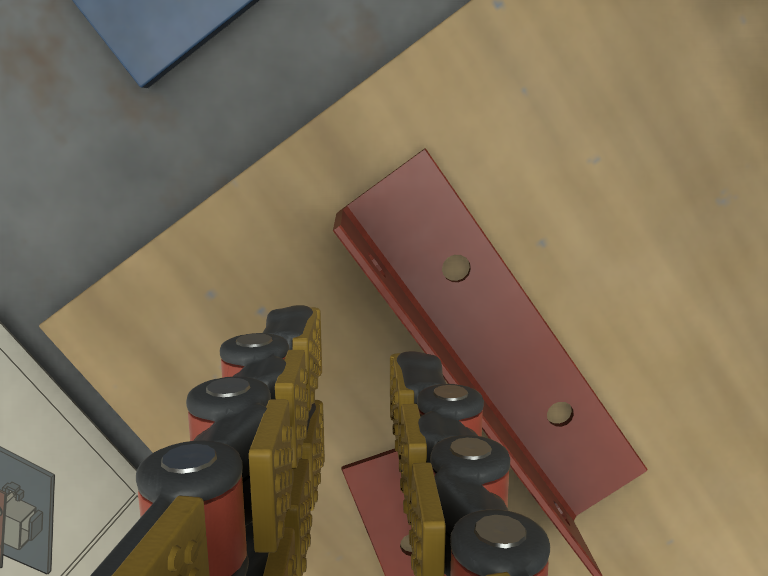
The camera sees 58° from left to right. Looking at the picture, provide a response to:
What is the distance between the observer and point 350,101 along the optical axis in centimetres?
24.4

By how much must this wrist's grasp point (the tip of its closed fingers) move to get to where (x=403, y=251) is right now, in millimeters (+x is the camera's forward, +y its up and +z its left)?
(89, 45, -14)

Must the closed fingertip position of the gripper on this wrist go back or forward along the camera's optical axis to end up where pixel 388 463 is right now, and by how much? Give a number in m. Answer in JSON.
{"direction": "forward", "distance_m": 0.111}

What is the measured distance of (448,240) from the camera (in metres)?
0.26

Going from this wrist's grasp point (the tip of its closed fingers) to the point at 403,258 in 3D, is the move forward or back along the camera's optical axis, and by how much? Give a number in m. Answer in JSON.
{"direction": "forward", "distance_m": 0.090}

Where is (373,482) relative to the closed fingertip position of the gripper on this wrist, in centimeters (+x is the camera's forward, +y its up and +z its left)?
(11.3, -4.8, -0.3)

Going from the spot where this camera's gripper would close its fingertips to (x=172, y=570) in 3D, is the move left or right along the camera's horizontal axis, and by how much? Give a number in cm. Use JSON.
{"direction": "left", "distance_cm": 1.9}

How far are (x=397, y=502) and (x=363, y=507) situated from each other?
1.4 centimetres

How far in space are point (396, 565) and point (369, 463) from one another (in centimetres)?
4.9

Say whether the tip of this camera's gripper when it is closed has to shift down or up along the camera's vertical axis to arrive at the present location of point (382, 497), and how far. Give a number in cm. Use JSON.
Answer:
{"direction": "down", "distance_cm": 5.5}

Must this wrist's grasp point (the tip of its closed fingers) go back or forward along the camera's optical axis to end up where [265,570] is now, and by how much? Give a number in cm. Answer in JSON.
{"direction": "back", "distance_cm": 4.9}

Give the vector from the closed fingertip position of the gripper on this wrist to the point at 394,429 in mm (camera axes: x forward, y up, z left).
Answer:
(1, -3, -9)

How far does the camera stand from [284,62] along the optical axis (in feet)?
0.82

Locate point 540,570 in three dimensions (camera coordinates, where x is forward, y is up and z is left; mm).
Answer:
(100, -41, -23)

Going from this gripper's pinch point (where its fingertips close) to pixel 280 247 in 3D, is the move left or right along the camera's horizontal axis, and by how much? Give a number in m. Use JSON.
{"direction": "left", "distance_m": 0.032}

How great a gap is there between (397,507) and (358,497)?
17mm

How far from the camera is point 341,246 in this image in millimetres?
257

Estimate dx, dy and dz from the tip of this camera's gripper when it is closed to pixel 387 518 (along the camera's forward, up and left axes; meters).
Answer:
(0.117, -0.064, -0.008)

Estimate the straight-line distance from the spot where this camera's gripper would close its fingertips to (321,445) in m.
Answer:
0.02

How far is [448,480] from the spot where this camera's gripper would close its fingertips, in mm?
50
